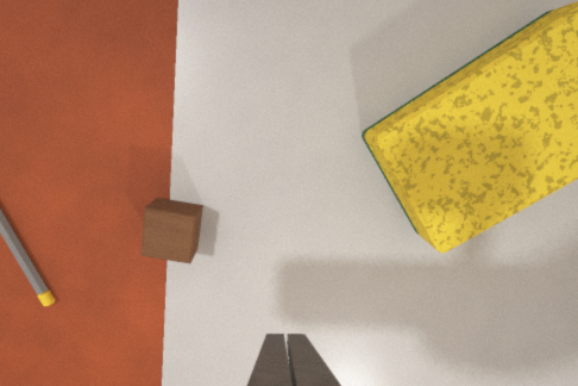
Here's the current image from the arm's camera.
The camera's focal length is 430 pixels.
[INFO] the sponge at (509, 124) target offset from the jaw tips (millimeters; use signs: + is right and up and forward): (+100, +62, +75)
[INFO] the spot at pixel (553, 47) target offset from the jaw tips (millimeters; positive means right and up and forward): (+112, +92, +75)
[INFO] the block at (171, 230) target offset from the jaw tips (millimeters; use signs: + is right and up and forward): (-52, +10, +90)
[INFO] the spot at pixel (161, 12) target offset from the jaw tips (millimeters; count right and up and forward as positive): (-56, +113, +117)
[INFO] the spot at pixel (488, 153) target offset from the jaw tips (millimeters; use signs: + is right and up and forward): (+93, +49, +76)
